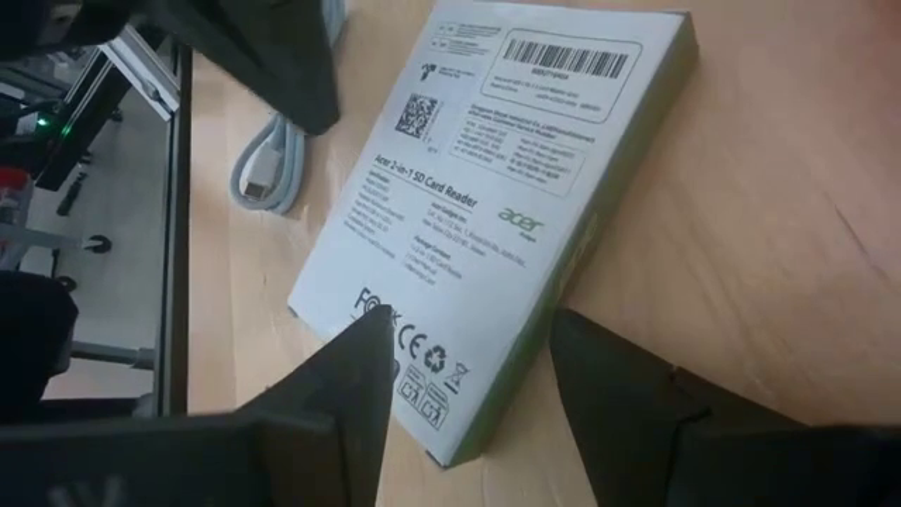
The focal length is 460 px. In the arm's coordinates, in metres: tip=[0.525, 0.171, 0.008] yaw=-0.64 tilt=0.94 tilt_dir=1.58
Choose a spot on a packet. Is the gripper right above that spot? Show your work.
Packet: at (465, 421)
Where the gripper would land: (493, 332)
Offset right in the picture ≈ -0.009 m
Offset up in the picture ≈ -0.019 m
Picture right, in the arm's axes = (cos(yaw), sin(yaw)) = (cos(-0.64), sin(-0.64)) = (0.802, -0.597)
Picture up, in the arm's axes = (-sin(yaw), cos(yaw)) = (0.597, 0.802)
Move = offset right · picture right + offset up · picture up = -0.009 · (0.802, -0.597) + (-0.019) · (0.597, 0.802) = (-0.019, -0.010) m
Goal = tip + move = (0.525, 0.171) + (-0.019, -0.010) = (0.506, 0.161) m
Length of the move = √((-0.019)² + (-0.010)²) = 0.021 m
Lined up (within 0.02 m)? 0.021 ≥ 0.02, so no
